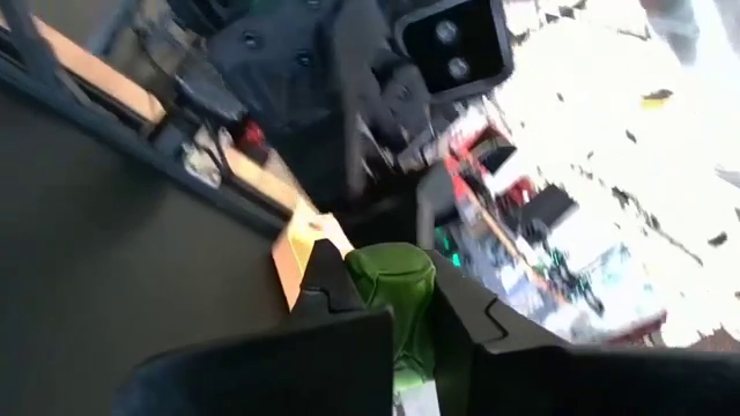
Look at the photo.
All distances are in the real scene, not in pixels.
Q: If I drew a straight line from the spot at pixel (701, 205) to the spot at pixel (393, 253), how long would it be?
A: I get 4.13 meters.
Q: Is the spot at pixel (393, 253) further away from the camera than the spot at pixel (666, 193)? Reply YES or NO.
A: NO
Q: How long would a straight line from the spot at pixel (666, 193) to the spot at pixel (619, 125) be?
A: 0.75 meters or so.
